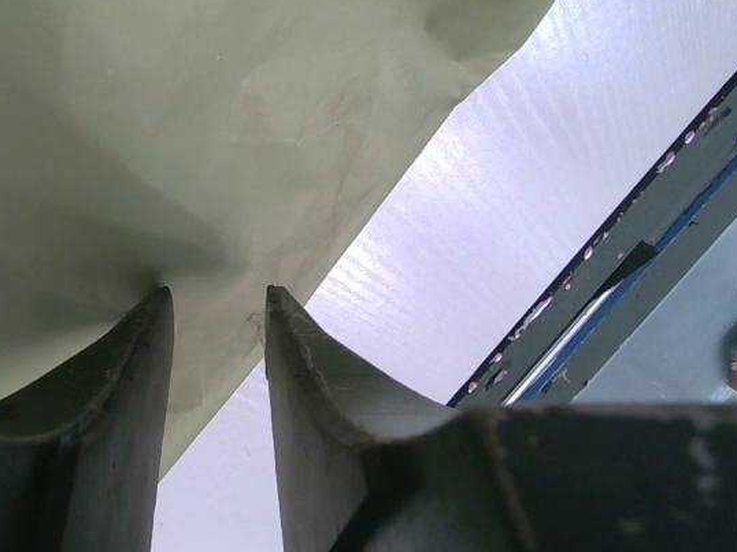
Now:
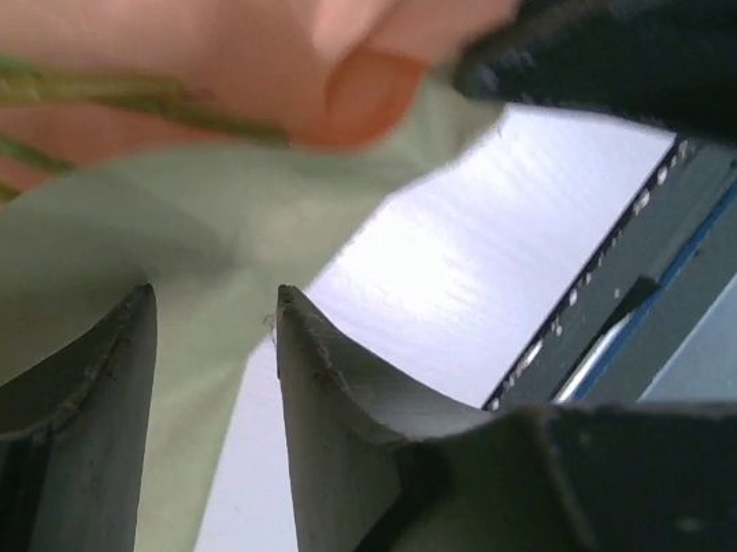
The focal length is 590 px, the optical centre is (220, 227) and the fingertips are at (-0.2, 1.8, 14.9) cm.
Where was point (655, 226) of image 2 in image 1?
[668, 191]
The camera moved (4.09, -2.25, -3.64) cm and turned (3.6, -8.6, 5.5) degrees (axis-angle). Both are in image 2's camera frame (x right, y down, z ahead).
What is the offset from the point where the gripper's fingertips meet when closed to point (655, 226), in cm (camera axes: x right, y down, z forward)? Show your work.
Same point in image 1: (668, 191)
Lens distortion: small
Corrected for the turn = (668, 191) rotated by (-3.6, 8.6, -5.5) degrees = (819, 172)
Parallax in x = 819 − 655 = 164 px
Pixels from centre = 819 − 220 = 599 px
Depth = (focal length × move right − pixels from centre × move ahead) / parallax = (590 × 4.09 − 599 × (-3.64)) / 164 = (2413.1 − (-2180.36)) / 164 = 4593.46 / 164 = 28.0 cm
Right of the camera ≈ 20.9 cm
Down from the camera ≈ 0.0 cm
Offset = (right, down, depth) − fingertips = (20.9, 0.0, 28.0) − (-0.2, 1.8, 14.9) = (21.1, -1.8, 13.1) cm
Between the fingers? no
